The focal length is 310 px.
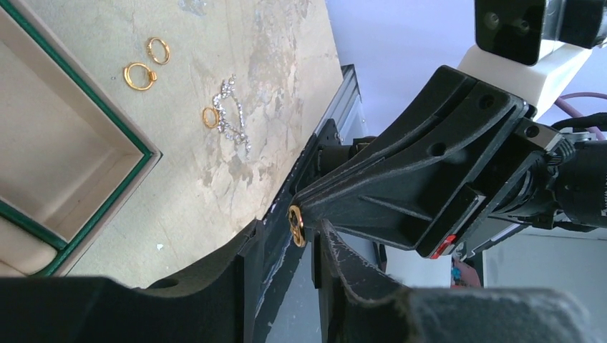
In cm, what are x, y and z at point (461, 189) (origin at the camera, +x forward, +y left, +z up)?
(16.9, -8.5, -0.8)

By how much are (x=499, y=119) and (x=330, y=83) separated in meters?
0.48

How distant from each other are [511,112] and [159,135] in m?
0.25

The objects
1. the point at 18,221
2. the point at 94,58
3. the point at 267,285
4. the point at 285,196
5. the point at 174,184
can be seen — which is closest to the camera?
the point at 18,221

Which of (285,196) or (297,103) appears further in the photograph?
(297,103)

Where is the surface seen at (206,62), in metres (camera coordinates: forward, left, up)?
(0.311, 0.103, 0.114)

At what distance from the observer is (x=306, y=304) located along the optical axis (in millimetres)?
496

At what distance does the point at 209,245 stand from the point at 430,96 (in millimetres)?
251

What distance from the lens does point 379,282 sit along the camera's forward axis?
0.245ft

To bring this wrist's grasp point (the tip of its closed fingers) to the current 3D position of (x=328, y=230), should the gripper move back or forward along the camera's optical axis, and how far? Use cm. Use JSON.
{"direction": "back", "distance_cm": 2.3}

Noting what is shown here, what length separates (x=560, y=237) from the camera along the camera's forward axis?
2.69 m

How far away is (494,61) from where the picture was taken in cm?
17.0

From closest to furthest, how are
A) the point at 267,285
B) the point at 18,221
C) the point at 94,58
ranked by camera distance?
the point at 18,221, the point at 94,58, the point at 267,285

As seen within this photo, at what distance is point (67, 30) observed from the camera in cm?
19.9

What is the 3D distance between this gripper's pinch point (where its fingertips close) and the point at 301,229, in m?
0.01

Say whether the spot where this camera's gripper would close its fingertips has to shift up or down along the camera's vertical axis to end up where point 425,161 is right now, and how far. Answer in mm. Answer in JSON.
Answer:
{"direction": "up", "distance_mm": 31}

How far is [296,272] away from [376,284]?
1.357ft

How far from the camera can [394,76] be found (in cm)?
69.2

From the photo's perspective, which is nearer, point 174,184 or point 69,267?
point 69,267

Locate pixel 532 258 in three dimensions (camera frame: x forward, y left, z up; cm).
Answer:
(264.1, -194.5, -72.9)

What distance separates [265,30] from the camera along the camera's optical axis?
404 mm

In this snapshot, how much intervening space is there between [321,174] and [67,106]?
38.1cm

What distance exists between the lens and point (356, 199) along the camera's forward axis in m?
0.16

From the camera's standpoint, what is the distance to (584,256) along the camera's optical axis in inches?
98.90

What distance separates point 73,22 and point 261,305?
1.095 ft

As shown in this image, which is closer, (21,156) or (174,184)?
(21,156)

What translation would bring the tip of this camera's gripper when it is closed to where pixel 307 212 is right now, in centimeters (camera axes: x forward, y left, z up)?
(0.9, -0.7, 0.6)
